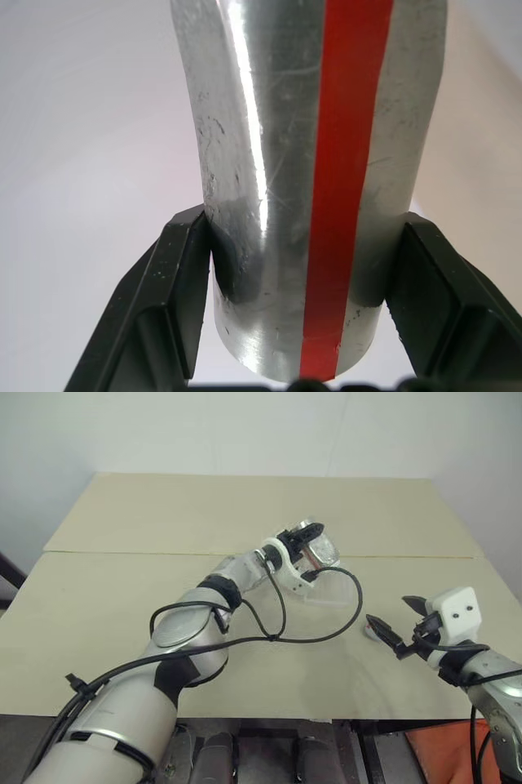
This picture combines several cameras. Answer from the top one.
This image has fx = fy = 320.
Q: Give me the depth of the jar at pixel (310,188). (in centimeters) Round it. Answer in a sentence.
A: Along the camera's viewing axis, the jar at pixel (310,188) is 6 centimeters out.
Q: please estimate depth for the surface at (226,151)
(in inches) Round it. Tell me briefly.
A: The surface at (226,151) sits 3 inches from the camera.
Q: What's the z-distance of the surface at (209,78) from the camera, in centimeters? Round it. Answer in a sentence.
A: The surface at (209,78) appears at a camera distance of 6 centimeters.
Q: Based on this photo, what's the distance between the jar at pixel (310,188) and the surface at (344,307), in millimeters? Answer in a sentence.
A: Measured point to point, the jar at pixel (310,188) and the surface at (344,307) are 34 millimeters apart.
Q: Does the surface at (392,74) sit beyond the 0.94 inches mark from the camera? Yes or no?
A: yes
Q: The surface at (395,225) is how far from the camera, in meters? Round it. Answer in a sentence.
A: In this image, the depth of the surface at (395,225) is roughly 0.07 meters.
